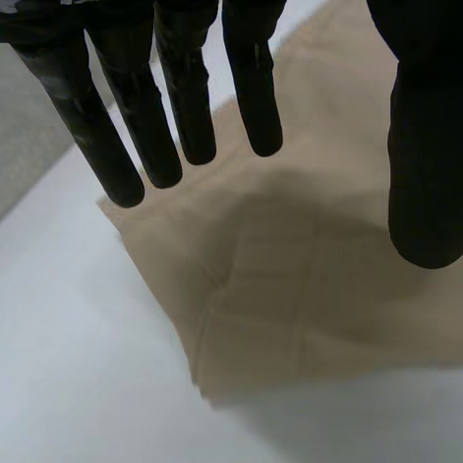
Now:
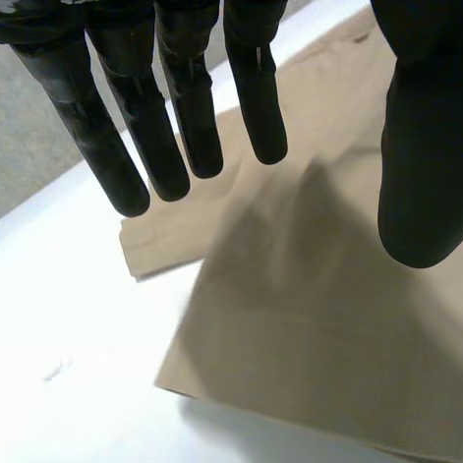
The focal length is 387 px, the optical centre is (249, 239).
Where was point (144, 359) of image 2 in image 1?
out of view
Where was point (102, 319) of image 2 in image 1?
out of view
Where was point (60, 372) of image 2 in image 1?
out of view
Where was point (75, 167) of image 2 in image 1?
out of view
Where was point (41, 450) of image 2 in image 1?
out of view
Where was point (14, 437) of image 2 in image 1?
out of view
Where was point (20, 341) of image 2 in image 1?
out of view
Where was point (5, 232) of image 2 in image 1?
out of view
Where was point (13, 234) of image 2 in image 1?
out of view
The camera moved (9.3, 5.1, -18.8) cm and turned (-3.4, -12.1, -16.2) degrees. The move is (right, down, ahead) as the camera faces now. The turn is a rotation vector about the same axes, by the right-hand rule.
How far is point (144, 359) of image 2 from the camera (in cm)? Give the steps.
Match in image 1: out of view, so can't triangulate
Depth by eye ≈ 24.2 cm
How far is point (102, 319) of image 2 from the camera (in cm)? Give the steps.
Match in image 1: out of view, so can't triangulate
Depth by eye ≈ 29.5 cm
